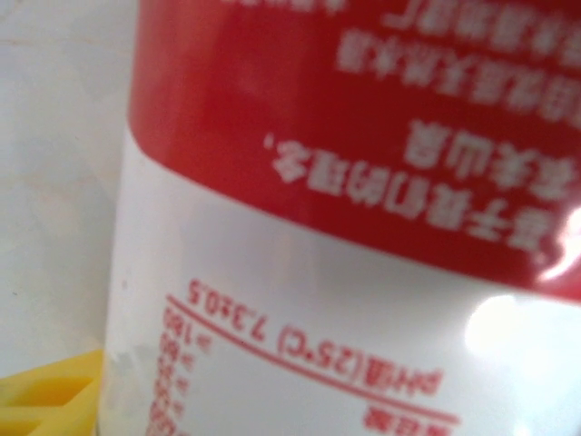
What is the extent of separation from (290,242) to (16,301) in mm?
83

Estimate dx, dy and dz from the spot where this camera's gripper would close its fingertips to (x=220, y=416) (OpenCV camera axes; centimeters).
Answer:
(-1.1, -0.8, -4.6)

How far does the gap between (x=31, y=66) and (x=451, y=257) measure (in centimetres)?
8.4

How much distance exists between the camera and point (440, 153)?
0.130ft

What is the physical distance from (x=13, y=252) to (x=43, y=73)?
4.2cm

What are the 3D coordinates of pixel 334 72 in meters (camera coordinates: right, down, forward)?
(0.005, -0.016, 0.040)

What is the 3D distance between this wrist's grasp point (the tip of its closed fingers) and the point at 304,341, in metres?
0.054

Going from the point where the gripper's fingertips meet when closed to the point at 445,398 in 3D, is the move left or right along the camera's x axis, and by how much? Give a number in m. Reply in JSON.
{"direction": "right", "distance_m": 0.018}

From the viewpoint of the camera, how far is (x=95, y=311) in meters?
0.088

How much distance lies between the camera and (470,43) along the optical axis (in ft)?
0.125

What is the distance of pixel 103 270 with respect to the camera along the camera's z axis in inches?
3.32

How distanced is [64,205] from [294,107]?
65 millimetres

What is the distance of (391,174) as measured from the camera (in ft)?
0.132

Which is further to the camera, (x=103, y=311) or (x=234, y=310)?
(x=103, y=311)

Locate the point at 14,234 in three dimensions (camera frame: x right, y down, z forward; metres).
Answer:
(-0.064, 0.004, 0.082)

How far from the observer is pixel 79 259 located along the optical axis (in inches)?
3.29

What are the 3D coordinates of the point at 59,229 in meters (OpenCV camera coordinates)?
(-0.053, 0.003, 0.081)

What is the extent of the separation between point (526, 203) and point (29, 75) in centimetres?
9.0

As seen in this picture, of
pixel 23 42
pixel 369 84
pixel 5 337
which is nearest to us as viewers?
pixel 369 84

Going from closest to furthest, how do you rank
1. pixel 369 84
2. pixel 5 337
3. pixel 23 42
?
pixel 369 84, pixel 23 42, pixel 5 337

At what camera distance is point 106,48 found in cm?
7.0

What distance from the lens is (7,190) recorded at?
0.079 meters

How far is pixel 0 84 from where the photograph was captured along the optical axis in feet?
0.237

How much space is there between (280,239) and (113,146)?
0.052 metres

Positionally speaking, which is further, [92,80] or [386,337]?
[92,80]

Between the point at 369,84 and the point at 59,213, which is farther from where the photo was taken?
the point at 59,213
